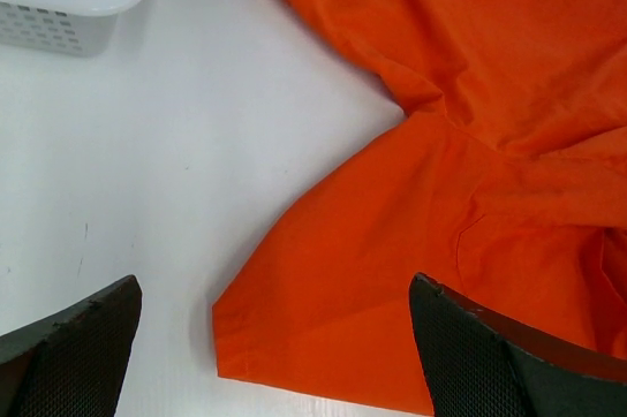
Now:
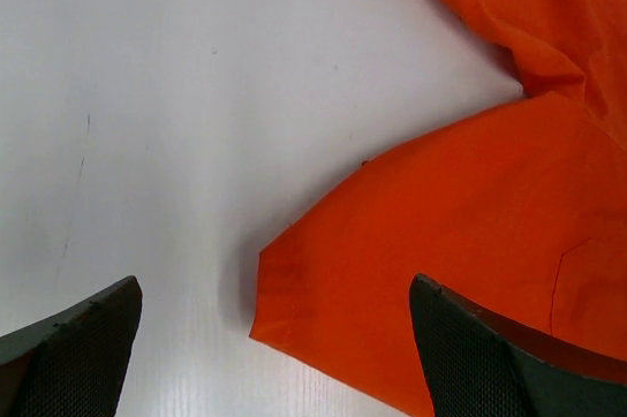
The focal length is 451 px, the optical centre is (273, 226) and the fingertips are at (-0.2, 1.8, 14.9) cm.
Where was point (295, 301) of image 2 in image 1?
[246, 336]
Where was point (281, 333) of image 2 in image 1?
[242, 365]
